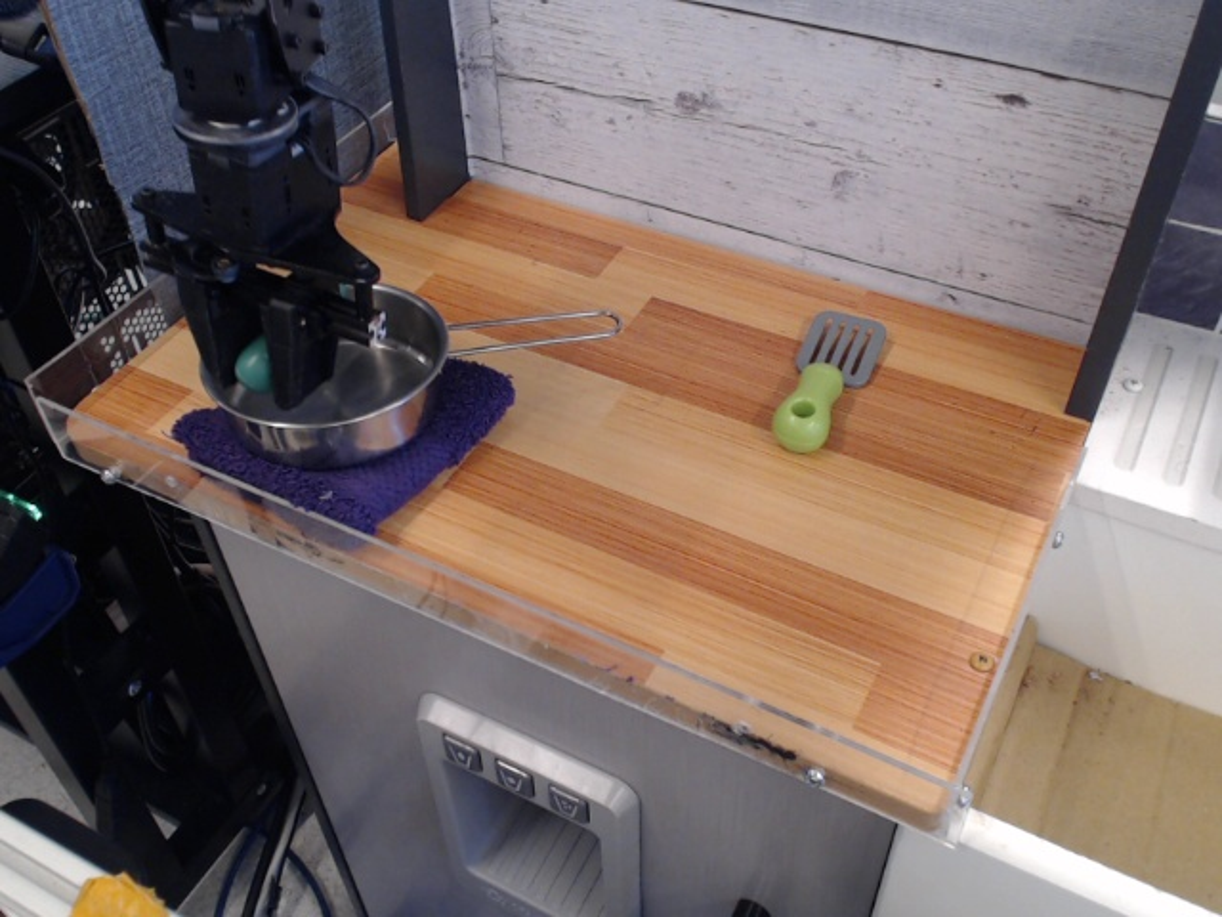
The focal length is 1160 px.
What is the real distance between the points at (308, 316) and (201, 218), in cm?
4.8
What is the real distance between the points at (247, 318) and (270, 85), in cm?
10.6
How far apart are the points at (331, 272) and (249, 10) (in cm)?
8.5
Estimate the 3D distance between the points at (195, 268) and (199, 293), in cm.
0.9
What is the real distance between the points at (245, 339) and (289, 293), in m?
0.054
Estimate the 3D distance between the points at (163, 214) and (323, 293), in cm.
6.3
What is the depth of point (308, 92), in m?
0.402
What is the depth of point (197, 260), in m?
0.420
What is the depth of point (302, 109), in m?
0.392
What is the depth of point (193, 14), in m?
0.354
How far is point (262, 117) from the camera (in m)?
0.371
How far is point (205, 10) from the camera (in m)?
0.357
